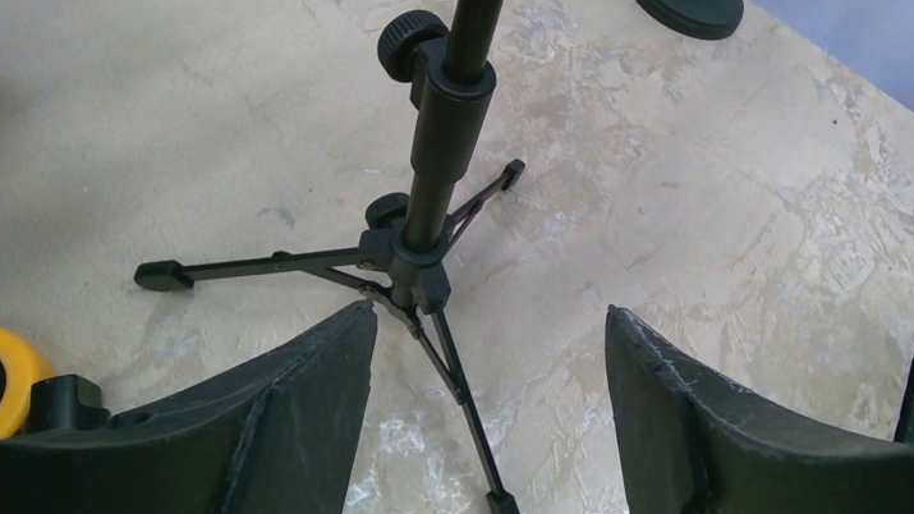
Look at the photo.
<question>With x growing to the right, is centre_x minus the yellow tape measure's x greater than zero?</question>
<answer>Yes</answer>
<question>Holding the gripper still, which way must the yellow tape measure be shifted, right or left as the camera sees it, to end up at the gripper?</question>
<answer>Right</answer>
